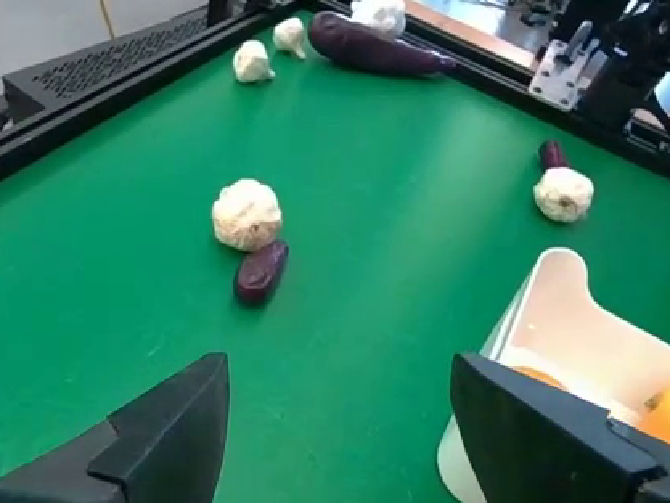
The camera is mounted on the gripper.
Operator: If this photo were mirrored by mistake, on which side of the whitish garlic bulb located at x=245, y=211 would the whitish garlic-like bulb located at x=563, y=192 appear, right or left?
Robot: left
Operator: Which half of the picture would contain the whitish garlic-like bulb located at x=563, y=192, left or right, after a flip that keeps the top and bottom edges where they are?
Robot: left
